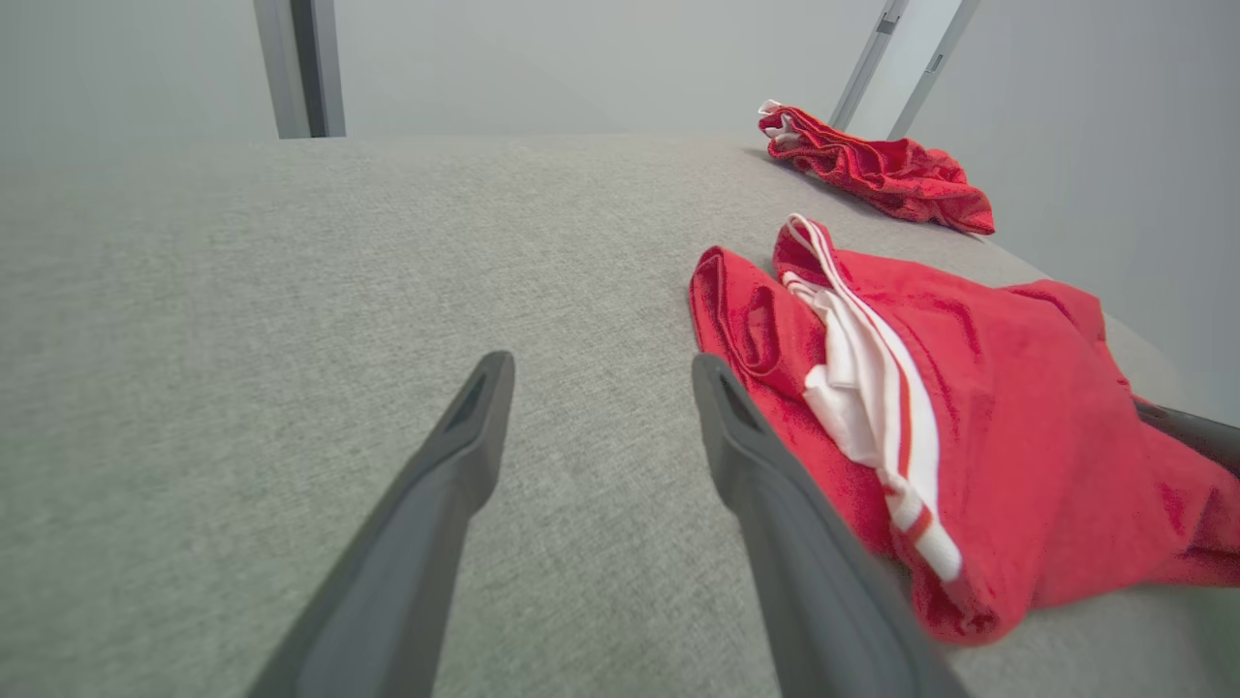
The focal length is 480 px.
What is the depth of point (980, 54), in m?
0.900
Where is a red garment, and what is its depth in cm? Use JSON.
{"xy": [906, 177], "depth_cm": 35.9}
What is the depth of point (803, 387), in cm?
16.9
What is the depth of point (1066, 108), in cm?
80.6
